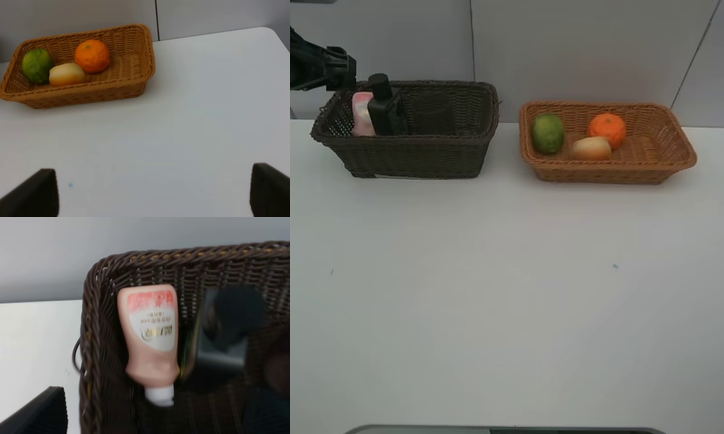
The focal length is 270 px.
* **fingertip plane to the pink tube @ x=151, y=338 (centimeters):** 11.6
